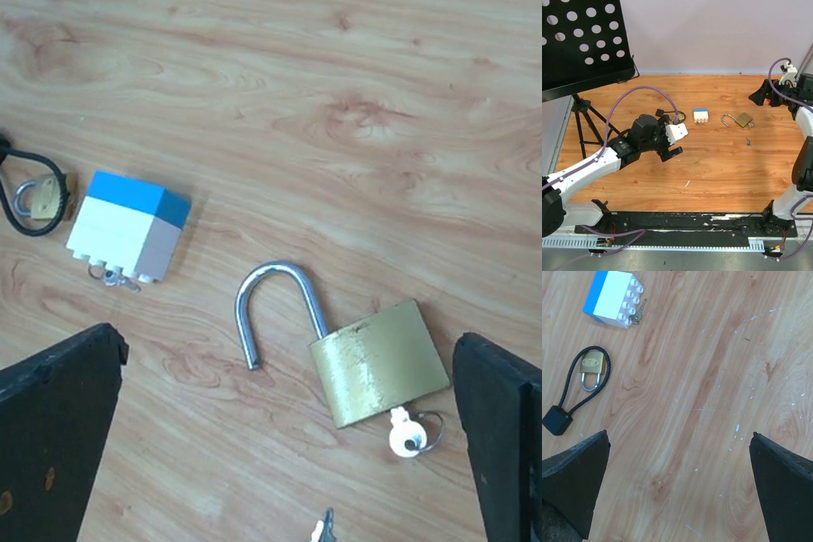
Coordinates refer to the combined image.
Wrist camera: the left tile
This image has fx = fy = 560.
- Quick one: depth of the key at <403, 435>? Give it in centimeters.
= 28.5
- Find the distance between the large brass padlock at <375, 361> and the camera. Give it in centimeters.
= 29.5
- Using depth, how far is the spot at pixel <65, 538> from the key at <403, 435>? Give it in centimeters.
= 20.4
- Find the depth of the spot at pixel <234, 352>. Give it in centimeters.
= 35.2
